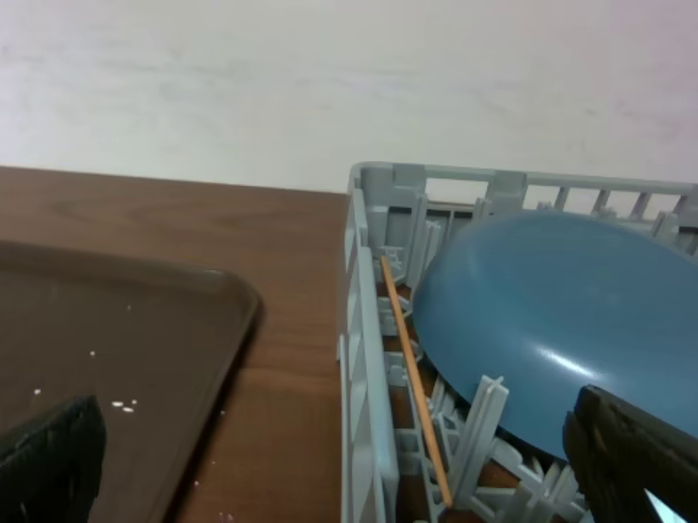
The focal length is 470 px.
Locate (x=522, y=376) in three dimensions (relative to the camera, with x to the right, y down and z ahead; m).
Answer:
(0.083, 0.055, 0.230)

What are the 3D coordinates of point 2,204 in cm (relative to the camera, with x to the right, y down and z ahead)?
(-39.7, -6.6, 51.7)

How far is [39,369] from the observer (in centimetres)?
31.1

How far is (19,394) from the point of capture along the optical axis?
291mm

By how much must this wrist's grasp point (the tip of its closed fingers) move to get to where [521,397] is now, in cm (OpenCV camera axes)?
(8.7, 3.1, 13.5)

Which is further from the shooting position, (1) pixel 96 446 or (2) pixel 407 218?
(2) pixel 407 218

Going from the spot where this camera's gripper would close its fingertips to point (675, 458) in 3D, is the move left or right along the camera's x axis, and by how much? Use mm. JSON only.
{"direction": "right", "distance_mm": 51}

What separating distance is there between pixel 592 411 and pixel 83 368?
0.33 meters

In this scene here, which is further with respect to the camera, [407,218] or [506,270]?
[407,218]

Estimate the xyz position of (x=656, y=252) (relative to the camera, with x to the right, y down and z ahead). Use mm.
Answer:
(192, -6, 302)

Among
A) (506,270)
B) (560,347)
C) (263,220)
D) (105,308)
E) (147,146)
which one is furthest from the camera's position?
(147,146)

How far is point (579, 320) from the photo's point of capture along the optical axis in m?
0.24

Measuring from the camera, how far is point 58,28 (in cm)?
52.5

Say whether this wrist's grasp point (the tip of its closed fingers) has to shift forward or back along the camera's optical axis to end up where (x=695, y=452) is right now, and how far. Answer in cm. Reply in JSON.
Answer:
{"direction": "back", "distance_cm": 2.6}

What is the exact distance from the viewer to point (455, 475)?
0.25 m

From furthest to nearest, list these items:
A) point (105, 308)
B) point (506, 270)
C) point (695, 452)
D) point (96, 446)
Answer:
point (105, 308), point (506, 270), point (96, 446), point (695, 452)

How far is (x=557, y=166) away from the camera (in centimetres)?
58.9

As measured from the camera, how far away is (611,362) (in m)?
0.22

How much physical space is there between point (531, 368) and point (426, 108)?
0.41 meters

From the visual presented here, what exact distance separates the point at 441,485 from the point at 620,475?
0.603 ft

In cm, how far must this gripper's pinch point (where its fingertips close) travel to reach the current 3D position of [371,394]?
10.3

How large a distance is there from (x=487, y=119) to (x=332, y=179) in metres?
0.20

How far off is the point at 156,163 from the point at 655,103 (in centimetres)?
60.4

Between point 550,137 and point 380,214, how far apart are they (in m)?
0.26

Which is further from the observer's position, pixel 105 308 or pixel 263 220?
pixel 263 220

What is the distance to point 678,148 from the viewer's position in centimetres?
57.3

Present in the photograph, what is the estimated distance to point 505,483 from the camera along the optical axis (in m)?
0.27
